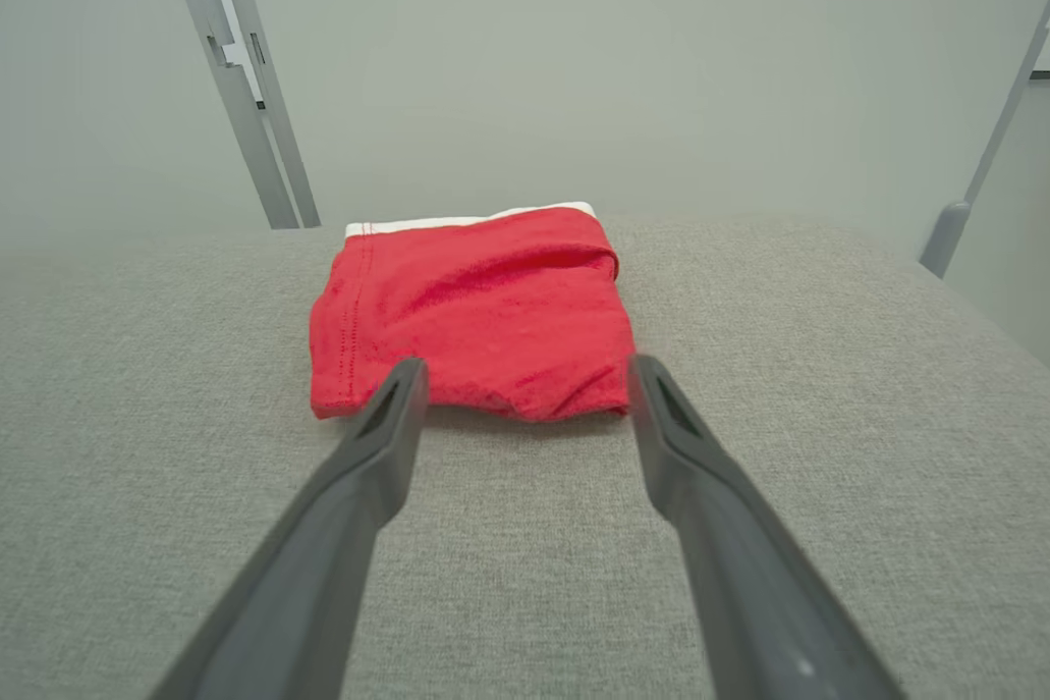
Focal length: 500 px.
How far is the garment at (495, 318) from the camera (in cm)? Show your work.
Real size ≈ 15.7 cm
Opposite edges: (309, 336), (622, 306)
Size in the image = √((622 - 309)² + (336 - 306)²) = 314 px
Depth = focal length · real size / size in the image = 500 · 15.7 / 314 = 25.0 cm
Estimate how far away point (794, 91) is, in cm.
63.0
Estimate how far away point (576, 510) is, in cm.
19.8
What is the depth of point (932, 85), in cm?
61.8
